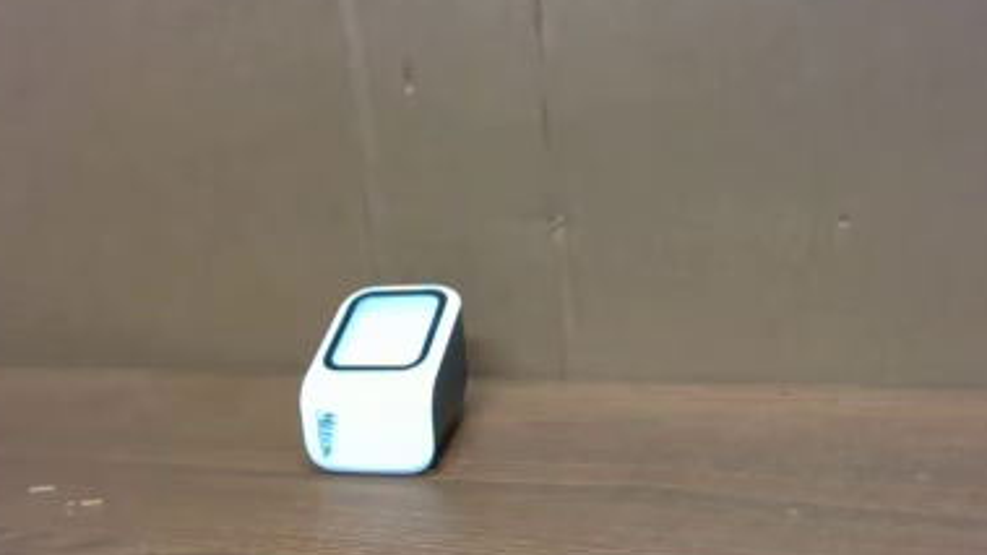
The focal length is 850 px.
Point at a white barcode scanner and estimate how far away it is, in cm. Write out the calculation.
Position in the image: (386, 376)
Endpoints: (305, 379), (467, 379)
Size in the image = 467 - 305 = 162 px
Actual size ≈ 11.0 cm
Distance from the camera = focal length * actual size / size in the image = 850 * 11.0 / 162 = 57.7 cm
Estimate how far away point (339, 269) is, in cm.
69.1
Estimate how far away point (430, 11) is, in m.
0.578
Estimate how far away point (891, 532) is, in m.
0.433
